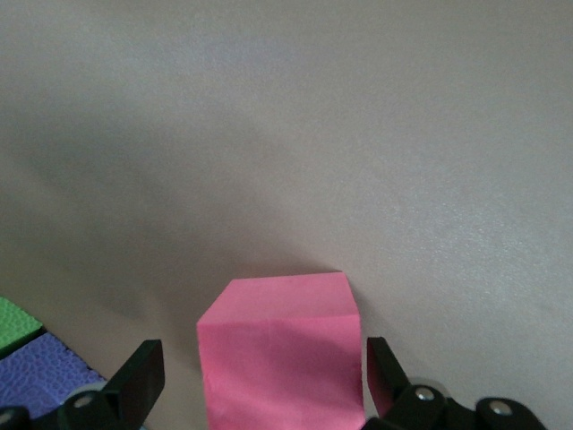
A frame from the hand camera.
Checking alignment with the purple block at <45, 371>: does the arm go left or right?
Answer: I'm going with left.
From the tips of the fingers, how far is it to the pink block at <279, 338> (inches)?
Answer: It measures 1.7 in.
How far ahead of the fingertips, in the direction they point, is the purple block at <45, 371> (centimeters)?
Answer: 0.5 cm.
